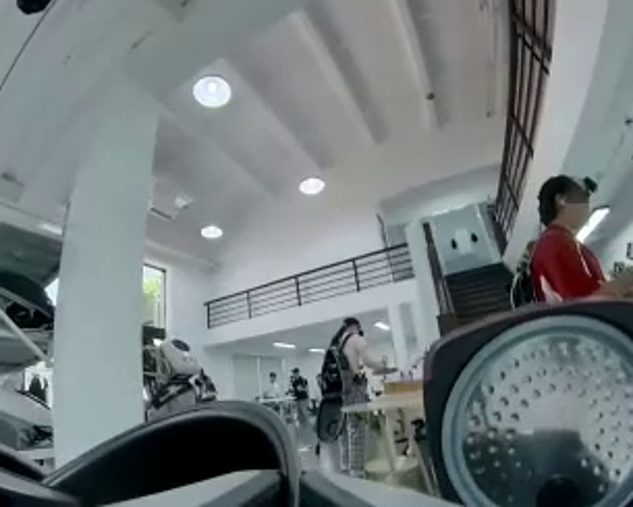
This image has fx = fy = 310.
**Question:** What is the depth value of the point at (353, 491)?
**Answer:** About 7.7 cm.

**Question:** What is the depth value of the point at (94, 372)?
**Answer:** About 80.2 cm.

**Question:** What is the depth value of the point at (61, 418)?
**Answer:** About 71.7 cm.

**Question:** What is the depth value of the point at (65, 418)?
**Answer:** About 70.6 cm.

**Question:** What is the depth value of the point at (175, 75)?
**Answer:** About 135.9 cm.

